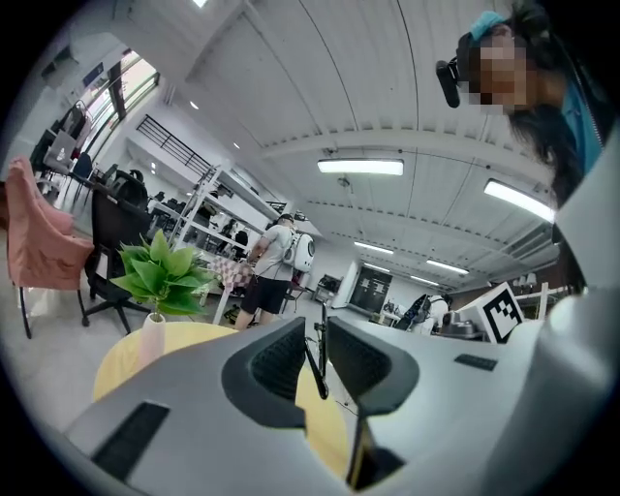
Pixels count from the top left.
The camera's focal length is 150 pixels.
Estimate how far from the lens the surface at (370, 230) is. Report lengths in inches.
163.1 in
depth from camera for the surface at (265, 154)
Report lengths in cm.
245.1 cm
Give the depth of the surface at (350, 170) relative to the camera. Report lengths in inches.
73.2 in
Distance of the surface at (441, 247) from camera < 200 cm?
nope
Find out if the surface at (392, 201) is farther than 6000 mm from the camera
nope
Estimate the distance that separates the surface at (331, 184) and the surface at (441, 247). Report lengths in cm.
330.2 cm
